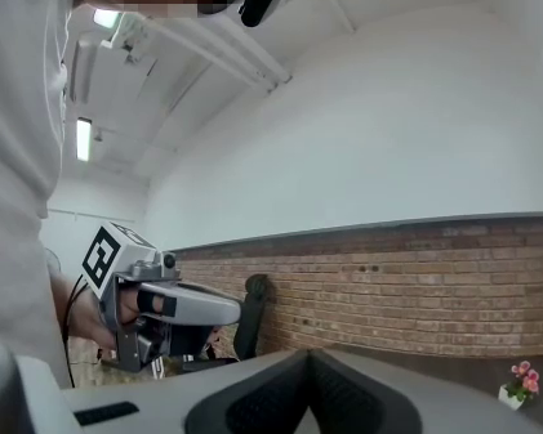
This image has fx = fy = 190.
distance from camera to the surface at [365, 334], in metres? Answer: The camera is 0.848 m from the surface at [365, 334].
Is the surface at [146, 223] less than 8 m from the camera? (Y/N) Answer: Y
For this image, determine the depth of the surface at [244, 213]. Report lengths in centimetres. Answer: Approximately 158.5 cm.
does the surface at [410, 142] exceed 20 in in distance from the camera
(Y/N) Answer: Y
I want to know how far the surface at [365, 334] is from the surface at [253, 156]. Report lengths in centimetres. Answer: Estimated: 155.5 cm.
